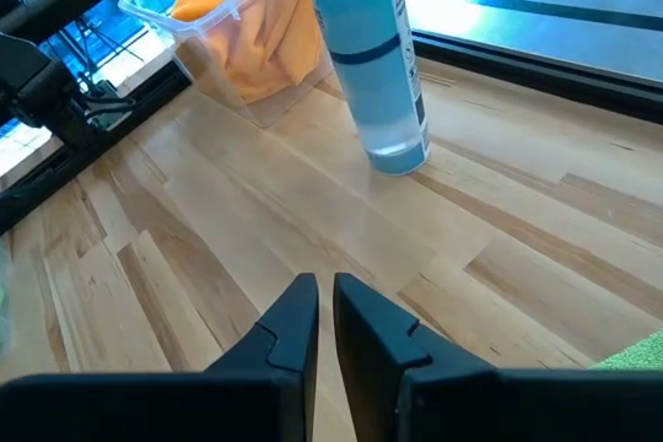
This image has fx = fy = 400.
Input: Would moving the gripper 20 centimetres in its pointing direction leave it still before the orange cloth at (265, 44)? Yes or no?
Output: yes
Input: For alignment with the orange cloth at (265, 44), how much vertical motion in the tool frame does the gripper need? Roughly is fine. Spell it out.
Output: up eight centimetres
Input: Find the left/right offset of the orange cloth at (265, 44) relative to the tips of the gripper. Roughly is fine. Spell it out.
Output: left four centimetres
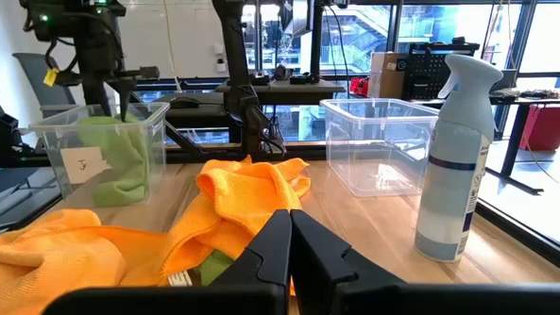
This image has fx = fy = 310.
Input: Would moving the gripper 40 centimetres in its pointing direction leave it still before the green cloth at (216, 263)? Yes or no?
Output: no
Input: For alignment with the green cloth at (216, 263), how much vertical motion in the tool frame does the gripper need? Roughly is fine. Spell it out.
Output: down fifteen centimetres
Input: Find the left/right offset of the spray bottle at (462, 137) relative to the tips of the gripper. Roughly is fine. Spell it out.
Output: right twenty centimetres
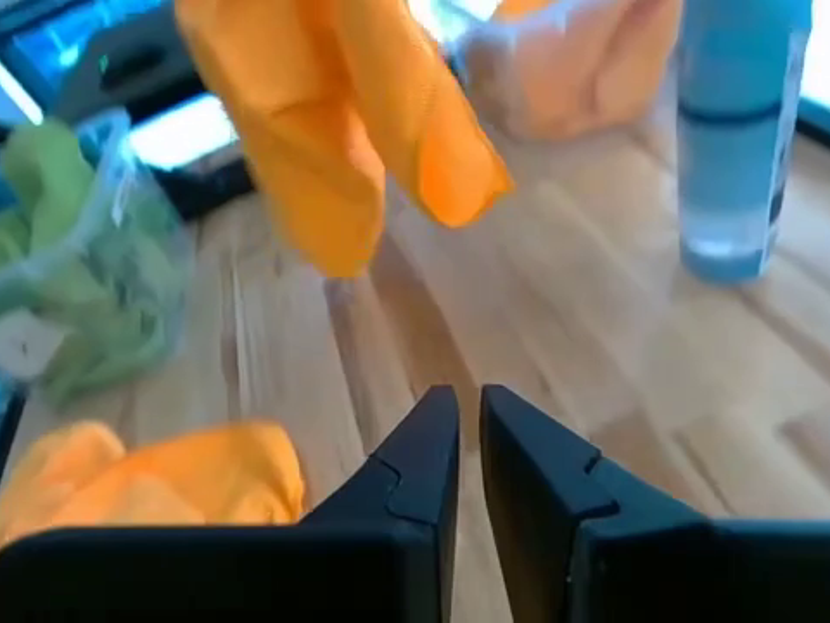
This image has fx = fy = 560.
Input: For alignment with the orange cloth at (215, 476), how much vertical motion in the tool frame does the gripper need? Roughly is fine. Spell it out.
Output: down nineteen centimetres
Input: Find the left/right offset of the orange cloth at (215, 476) relative to the tips of the gripper. Roughly is fine. Spell it out.
Output: left sixteen centimetres
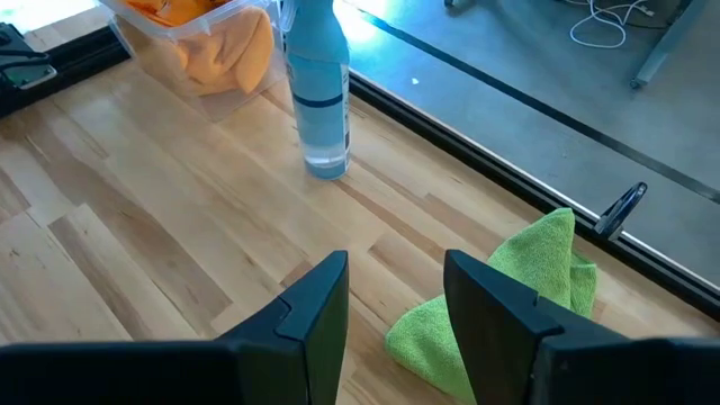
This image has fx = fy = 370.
Input: Find the left/right offset of the green towel at (533, 258) relative to the tips of the gripper. Roughly is fine. Spell it out.
Output: right sixteen centimetres
